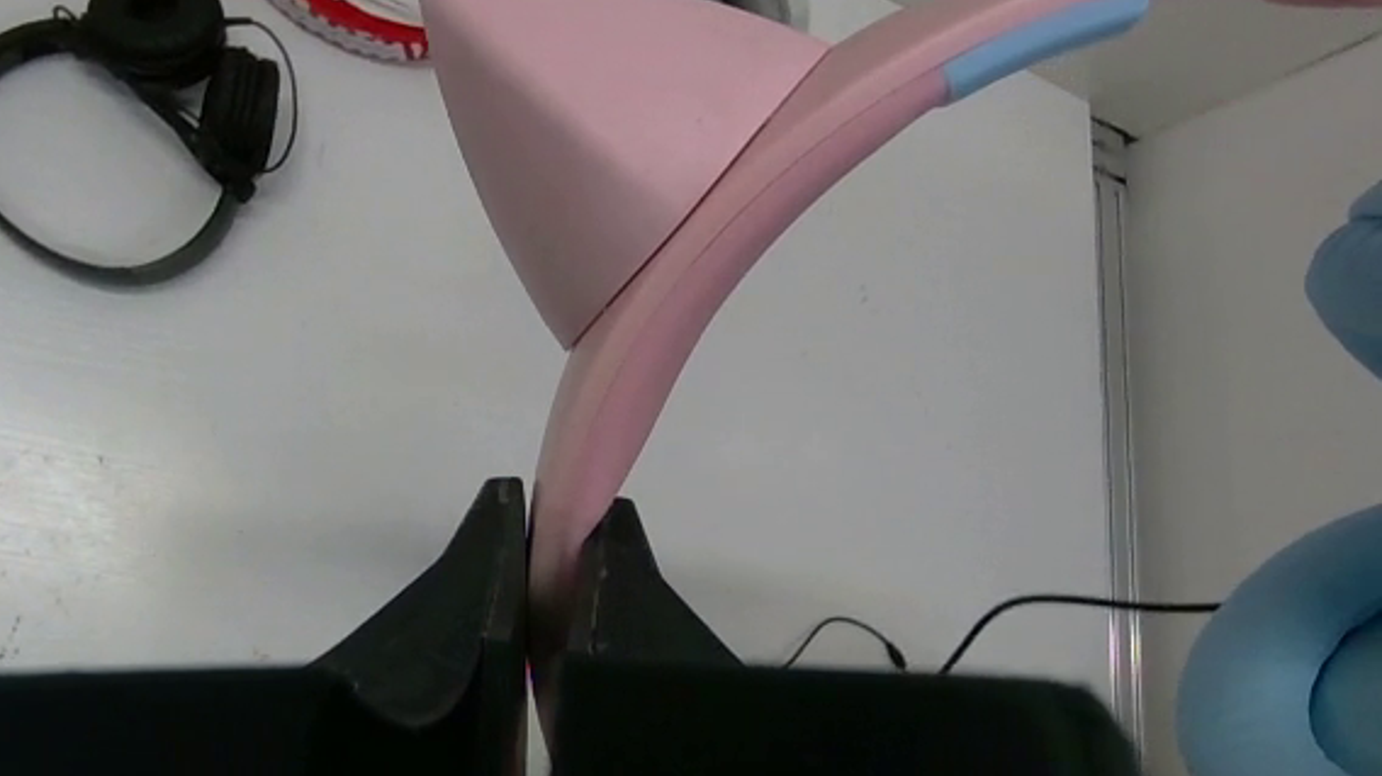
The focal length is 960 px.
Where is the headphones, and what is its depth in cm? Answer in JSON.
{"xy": [152, 25], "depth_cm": 50.1}
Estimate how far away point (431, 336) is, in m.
0.60
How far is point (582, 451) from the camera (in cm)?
11.8
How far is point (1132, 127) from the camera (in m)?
1.01
